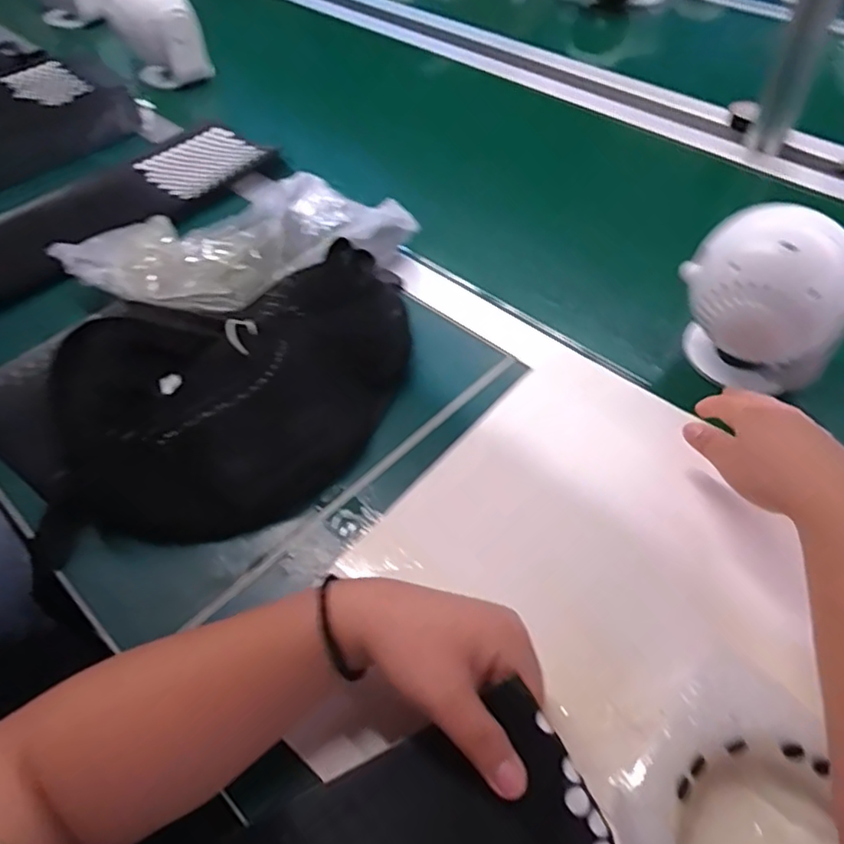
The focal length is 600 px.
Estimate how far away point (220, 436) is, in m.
0.381
